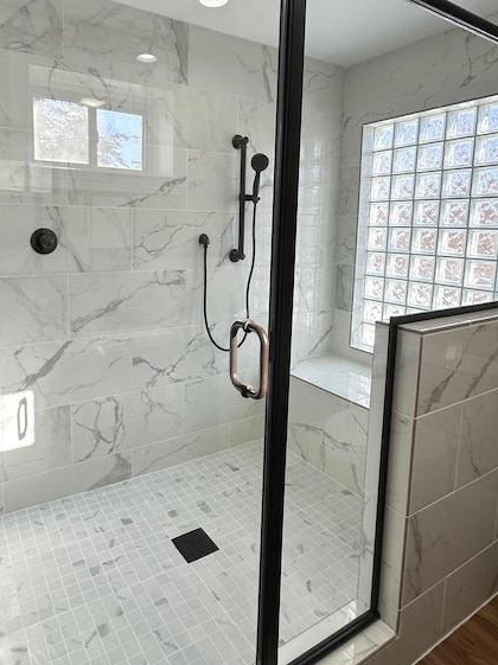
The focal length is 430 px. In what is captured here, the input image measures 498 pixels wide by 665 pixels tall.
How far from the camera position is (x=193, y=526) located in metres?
2.02

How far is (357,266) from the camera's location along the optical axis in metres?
1.94

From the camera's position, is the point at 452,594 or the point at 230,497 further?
the point at 230,497

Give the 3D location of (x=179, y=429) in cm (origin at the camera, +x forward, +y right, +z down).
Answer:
(239, -39, 51)

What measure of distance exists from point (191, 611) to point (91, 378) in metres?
1.02

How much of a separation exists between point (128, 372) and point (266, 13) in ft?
5.50

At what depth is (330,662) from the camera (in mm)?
1415

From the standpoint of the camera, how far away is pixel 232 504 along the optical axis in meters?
2.16

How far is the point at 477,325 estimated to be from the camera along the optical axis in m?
1.47

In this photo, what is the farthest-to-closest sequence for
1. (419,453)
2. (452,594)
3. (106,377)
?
(106,377) > (452,594) > (419,453)

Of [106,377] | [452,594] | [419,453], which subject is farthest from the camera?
[106,377]

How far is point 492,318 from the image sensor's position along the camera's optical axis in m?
1.54

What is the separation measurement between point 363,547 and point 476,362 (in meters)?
0.72

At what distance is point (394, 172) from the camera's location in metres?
1.84

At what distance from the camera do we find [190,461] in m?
2.44

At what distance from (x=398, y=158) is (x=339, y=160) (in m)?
0.26

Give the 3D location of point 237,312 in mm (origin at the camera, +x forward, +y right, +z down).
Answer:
(2378, -75, -127)

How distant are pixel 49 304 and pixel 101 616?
1.20 meters

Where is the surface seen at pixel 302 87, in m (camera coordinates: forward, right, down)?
(1.01, 0.13, -0.61)

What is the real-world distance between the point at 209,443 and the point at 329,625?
1113mm

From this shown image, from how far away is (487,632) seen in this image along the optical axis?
70.6 inches

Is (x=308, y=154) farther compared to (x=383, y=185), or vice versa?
(x=383, y=185)
